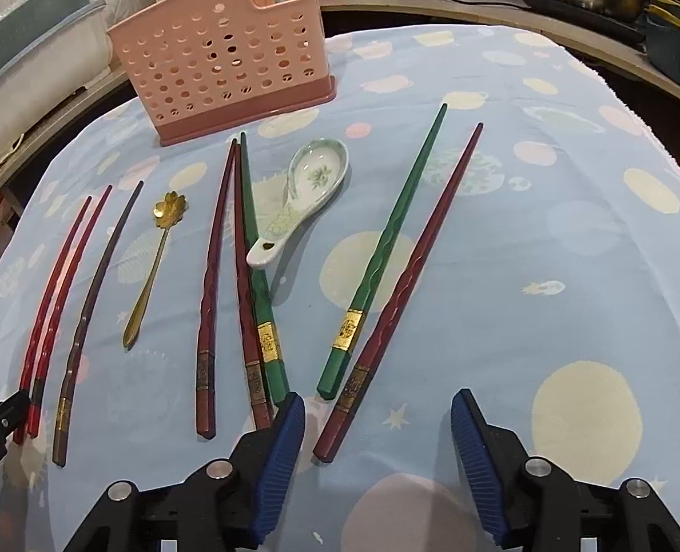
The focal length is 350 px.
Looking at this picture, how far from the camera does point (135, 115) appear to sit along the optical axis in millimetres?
382

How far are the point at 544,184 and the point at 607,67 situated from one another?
1.691 ft

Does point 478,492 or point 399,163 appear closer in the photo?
point 478,492

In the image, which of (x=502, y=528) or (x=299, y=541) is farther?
(x=299, y=541)

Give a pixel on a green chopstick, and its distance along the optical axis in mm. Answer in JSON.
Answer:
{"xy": [389, 248], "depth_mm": 177}

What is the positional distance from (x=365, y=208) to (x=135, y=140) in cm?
31.4

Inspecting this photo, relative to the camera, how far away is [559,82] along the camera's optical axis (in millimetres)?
268

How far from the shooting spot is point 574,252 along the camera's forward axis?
0.151m

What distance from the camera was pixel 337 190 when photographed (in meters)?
0.215

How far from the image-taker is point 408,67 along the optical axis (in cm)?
31.6

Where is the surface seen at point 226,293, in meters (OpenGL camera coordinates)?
(-0.060, -0.008, -0.182)

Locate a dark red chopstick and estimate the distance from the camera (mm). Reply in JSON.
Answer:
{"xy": [410, 284], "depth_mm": 162}

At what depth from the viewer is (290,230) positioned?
172mm

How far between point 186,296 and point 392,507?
0.150m

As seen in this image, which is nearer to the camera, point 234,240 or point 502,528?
point 502,528

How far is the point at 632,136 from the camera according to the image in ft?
0.699

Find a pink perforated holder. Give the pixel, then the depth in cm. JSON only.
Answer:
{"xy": [228, 66], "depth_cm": 25.9}

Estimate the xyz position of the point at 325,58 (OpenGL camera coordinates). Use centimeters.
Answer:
(-1.8, 19.4, -27.4)

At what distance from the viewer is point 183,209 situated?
0.237 meters

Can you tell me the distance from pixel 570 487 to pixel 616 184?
0.207 m

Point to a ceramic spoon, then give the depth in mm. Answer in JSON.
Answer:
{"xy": [302, 197], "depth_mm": 211}
